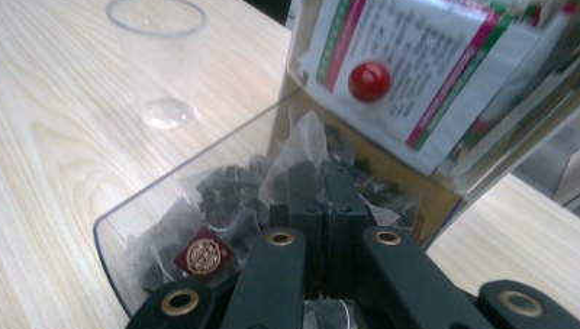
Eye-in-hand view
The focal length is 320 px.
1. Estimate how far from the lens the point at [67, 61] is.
Approximately 31.8cm.
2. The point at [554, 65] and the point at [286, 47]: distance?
Approximately 37.1cm.
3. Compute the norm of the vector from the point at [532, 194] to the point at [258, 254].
Approximately 37.0cm.
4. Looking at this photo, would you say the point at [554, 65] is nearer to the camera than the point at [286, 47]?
Yes.
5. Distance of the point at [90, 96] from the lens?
Approximately 29.0cm.
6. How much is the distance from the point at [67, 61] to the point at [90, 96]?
Approximately 6.6cm.
